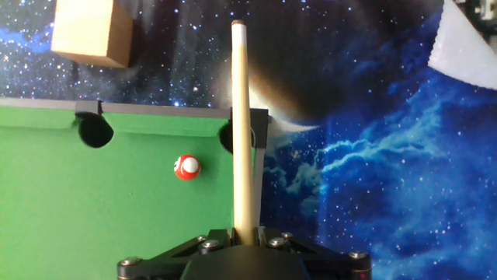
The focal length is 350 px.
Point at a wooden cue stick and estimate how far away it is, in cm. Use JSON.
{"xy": [242, 128], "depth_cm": 18.3}
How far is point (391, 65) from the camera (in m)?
0.405
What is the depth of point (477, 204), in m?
0.402
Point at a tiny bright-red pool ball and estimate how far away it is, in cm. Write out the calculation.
Pixel: (187, 164)
Opposite edges: (174, 167), (199, 167)
Span in the image = 199 − 174 = 25 px
Real span ≈ 2.4 cm
Distance = focal length × real span / span in the image = 350 × 2.4 / 25 = 33.6 cm
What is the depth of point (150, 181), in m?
0.355
